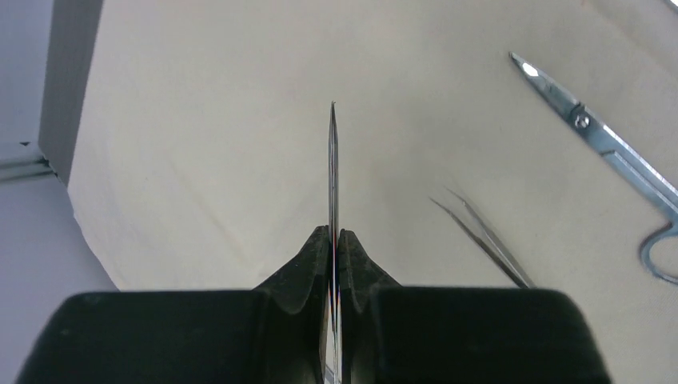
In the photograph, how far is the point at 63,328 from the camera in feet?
0.104

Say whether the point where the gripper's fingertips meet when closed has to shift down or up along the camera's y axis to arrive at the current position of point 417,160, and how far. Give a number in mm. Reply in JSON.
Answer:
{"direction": "up", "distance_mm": 38}

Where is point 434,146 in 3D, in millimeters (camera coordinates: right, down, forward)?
(56, -28, 203)

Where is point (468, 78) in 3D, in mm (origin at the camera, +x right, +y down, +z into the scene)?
(70, -62, 184)

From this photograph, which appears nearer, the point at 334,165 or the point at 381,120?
the point at 381,120

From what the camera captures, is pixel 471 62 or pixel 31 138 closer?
pixel 471 62

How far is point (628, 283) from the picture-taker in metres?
0.169

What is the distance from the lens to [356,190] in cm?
23.9

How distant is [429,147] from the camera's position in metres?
0.205

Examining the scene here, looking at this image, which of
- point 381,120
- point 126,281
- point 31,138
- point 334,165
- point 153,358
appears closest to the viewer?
point 153,358

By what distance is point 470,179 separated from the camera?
0.646 feet

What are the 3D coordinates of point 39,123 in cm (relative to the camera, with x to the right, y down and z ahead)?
(-46.3, -10.9, 52.9)

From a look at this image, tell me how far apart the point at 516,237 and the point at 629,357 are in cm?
8.0

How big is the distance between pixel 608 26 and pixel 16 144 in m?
0.737

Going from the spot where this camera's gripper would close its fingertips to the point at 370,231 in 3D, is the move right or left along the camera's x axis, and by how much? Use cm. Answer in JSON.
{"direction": "right", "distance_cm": 2.5}

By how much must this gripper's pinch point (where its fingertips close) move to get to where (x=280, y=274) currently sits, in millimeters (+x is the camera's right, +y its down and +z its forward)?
(-13, 4, -56)

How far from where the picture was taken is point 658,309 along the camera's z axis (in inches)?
6.50

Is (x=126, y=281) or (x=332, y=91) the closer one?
(x=332, y=91)

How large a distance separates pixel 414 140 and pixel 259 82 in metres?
0.129

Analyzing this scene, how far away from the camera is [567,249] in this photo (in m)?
0.180

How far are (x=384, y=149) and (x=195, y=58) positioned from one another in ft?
0.617

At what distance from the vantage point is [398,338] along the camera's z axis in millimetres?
31

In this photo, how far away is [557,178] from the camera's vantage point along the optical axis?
0.570ft

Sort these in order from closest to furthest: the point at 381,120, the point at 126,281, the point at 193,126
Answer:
1. the point at 381,120
2. the point at 193,126
3. the point at 126,281

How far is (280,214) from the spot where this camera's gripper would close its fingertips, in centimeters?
14.2

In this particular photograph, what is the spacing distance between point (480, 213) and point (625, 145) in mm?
73

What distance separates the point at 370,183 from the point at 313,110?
0.214ft
